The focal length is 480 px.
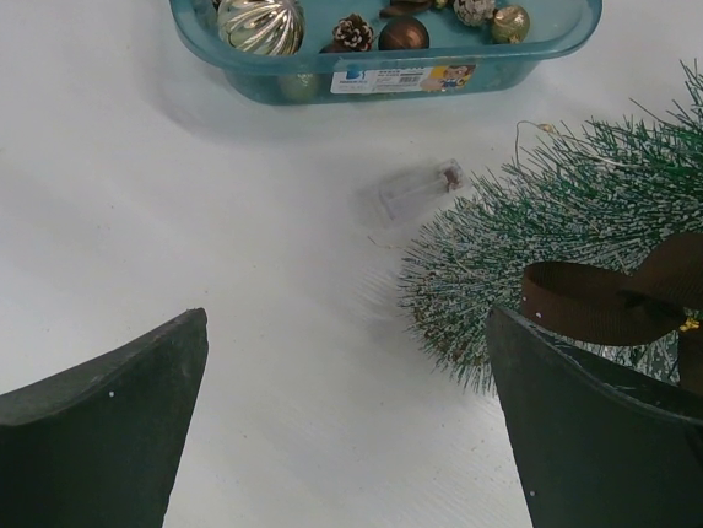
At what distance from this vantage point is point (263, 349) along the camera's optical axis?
0.37 m

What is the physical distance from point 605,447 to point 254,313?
1.051 ft

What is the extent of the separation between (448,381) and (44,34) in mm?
489

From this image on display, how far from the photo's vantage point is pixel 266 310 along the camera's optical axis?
380 mm

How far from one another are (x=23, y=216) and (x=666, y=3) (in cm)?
70.2

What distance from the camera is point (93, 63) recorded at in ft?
1.47

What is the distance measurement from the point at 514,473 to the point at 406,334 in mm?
128

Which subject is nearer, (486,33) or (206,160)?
(206,160)

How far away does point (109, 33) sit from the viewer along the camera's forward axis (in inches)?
18.14

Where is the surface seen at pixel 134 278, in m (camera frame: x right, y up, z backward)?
(-0.173, -0.011, -0.379)

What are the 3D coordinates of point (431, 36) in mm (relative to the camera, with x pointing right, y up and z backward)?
(82, 235, -490)

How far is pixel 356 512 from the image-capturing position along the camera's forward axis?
0.33 metres

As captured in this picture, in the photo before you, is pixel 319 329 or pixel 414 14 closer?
pixel 319 329

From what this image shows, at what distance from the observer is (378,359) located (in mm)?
373

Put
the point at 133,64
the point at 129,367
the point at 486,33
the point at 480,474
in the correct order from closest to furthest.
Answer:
1. the point at 129,367
2. the point at 480,474
3. the point at 133,64
4. the point at 486,33

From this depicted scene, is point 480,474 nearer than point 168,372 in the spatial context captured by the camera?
No

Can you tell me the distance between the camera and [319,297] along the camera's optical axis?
387 millimetres

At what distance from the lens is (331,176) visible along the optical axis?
1.403 feet

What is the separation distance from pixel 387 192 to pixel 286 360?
0.16 m

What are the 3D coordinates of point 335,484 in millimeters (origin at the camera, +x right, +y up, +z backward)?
(-11, -156, -339)

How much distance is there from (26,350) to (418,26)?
0.43 m

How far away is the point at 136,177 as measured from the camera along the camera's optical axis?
1.348 feet

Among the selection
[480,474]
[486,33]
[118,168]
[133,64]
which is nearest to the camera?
[480,474]
